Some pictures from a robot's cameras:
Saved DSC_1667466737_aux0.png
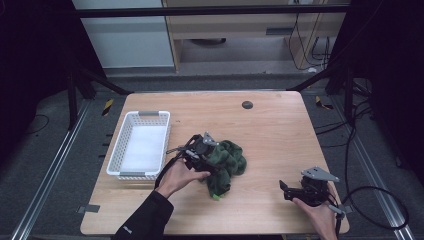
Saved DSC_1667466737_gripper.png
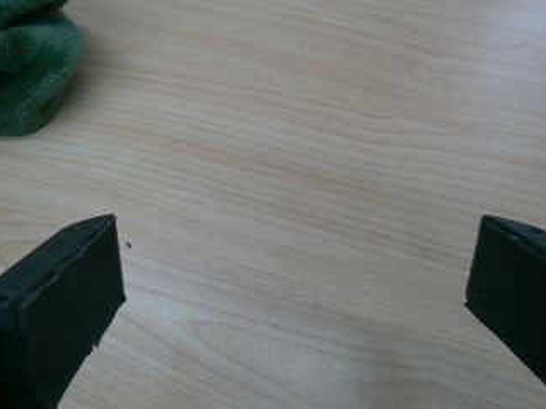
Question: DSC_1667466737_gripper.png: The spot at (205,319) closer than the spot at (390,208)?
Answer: Yes

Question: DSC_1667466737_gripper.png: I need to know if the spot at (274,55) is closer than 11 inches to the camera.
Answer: Yes

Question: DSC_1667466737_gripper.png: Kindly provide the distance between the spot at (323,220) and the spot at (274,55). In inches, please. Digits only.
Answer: 4.6

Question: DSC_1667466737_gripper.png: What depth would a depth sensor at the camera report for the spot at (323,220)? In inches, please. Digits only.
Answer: 6.1

